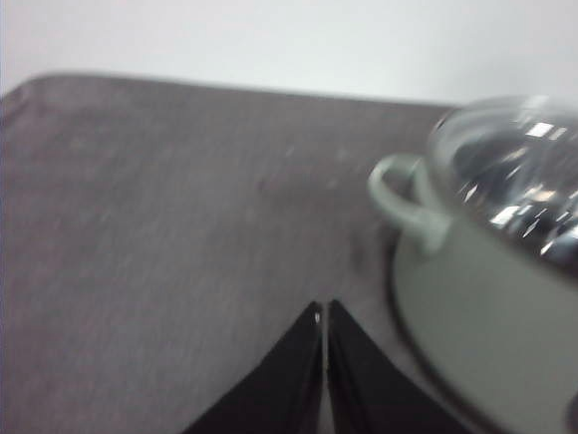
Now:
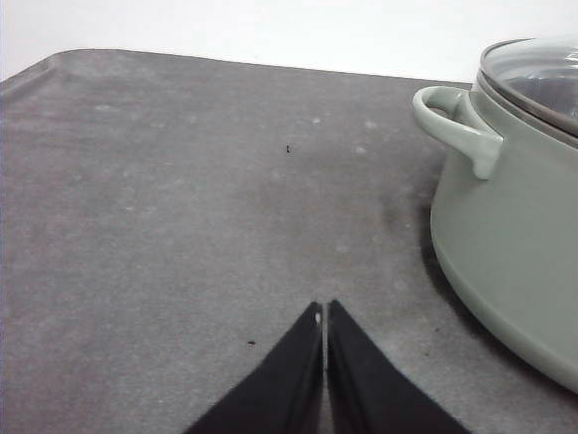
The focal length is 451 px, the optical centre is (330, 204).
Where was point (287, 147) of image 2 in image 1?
[260, 183]
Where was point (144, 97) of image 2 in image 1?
[120, 129]
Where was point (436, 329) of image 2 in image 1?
hidden
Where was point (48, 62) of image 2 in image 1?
[22, 92]
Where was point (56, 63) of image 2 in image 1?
[30, 93]
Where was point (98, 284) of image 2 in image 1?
[78, 342]
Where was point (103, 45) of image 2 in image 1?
[77, 70]
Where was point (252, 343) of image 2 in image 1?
hidden
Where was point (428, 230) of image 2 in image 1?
[391, 271]
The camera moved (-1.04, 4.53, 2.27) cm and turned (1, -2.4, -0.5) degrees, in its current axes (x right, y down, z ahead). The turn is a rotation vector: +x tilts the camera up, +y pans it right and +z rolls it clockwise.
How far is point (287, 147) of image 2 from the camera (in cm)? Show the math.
In image 1: (260, 183)
Lens distortion: small
Without the rotation = (260, 183) rotated by (-1, 2.4, 0.5) degrees = (279, 190)
Shift in y = 190 - 147 = 43 px
Pixels from centre = 190 - 204 = -14 px
Depth = (focal length · move down - pixels from centre · move ahead) / shift = (451 · 4.53 - (-14) · 2.27) / 43 = (2043.03 - (-31.78)) / 43 = 2074.81 / 43 = 48.3 cm
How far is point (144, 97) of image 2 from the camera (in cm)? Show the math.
In image 1: (120, 129)
Lens distortion: small
Without the rotation = (120, 129) rotated by (-1, 2.4, 0.5) degrees = (144, 137)
Shift in y = 137 - 97 = 40 px
Pixels from centre = 137 - 204 = -67 px
Depth = (focal length · move down - pixels from centre · move ahead) / shift = (451 · 4.53 - (-67) · 2.27) / 40 = (2043.03 - (-152.09)) / 40 = 2195.12 / 40 = 54.9 cm
